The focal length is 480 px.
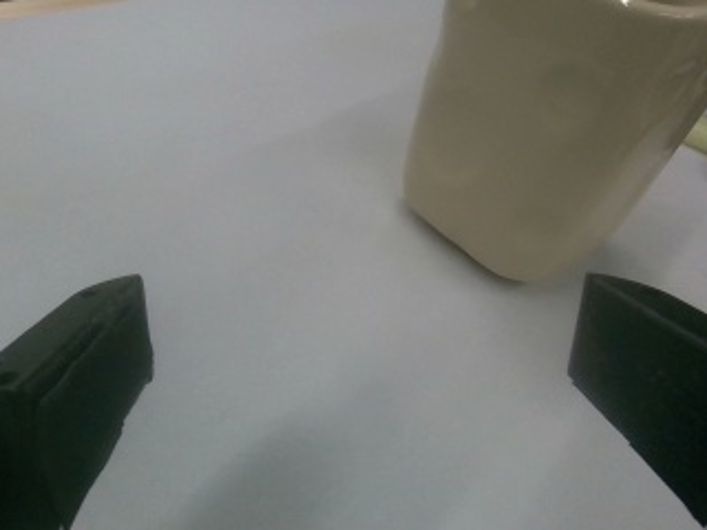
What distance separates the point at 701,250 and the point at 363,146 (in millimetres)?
173

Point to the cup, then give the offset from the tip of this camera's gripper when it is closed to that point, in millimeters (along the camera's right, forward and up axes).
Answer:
[553,133], offset (62, 41, 49)

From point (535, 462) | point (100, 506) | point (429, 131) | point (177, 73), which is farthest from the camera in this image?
point (177, 73)

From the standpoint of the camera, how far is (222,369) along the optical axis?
0.159 metres

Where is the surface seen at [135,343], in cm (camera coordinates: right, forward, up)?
(-4.0, 8.4, -1.4)

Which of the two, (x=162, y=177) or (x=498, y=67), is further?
(x=162, y=177)

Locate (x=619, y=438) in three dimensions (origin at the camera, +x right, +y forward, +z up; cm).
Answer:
(8.7, 16.5, -5.7)

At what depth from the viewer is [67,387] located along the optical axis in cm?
6.3

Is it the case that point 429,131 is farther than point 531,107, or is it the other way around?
point 429,131

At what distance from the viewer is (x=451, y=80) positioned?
0.572ft

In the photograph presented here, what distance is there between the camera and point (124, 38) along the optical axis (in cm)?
32.3

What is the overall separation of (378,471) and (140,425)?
74 millimetres

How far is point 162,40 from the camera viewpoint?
0.328 m

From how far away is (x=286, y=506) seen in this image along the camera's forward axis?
13.3 centimetres

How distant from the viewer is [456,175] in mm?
191

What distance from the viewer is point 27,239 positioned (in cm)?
18.5

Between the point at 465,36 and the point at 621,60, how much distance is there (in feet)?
0.165

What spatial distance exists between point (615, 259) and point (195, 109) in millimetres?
232
